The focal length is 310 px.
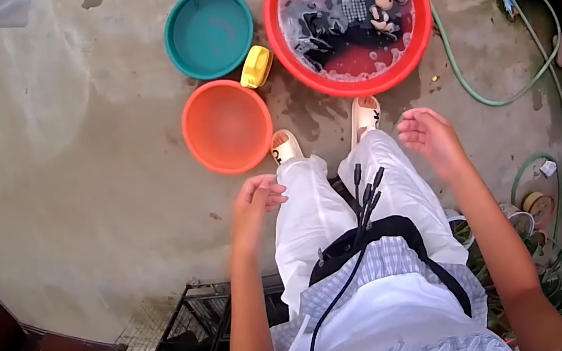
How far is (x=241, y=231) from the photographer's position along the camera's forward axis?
0.41m

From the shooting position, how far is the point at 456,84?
110.9 centimetres

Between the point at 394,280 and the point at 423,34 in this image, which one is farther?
the point at 423,34

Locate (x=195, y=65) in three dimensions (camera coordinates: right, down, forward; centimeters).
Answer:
(-32.4, -40.3, 109.4)

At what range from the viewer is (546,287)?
2.737 feet

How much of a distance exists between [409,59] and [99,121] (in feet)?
4.66

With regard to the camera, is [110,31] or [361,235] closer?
[361,235]

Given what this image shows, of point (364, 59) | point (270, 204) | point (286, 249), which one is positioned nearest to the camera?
point (270, 204)

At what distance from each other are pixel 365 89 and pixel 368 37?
0.630 ft

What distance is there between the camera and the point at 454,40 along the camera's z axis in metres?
1.05

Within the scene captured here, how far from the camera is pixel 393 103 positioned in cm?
114.7

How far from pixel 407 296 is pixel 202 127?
1.00 meters

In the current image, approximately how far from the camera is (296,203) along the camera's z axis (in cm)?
73.5

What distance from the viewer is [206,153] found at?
4.114 feet

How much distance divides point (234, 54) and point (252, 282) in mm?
898

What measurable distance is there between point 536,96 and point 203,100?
146.8cm

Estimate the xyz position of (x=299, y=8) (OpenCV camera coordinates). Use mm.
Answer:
(63, -581, 984)

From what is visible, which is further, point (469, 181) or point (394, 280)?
point (394, 280)

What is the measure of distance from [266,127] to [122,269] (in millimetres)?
1343

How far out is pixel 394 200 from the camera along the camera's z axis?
599 mm

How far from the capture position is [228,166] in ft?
4.21

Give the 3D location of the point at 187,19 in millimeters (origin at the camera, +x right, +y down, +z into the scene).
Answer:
(-412, -657, 1189)

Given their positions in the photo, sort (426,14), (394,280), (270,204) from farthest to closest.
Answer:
1. (426,14)
2. (270,204)
3. (394,280)
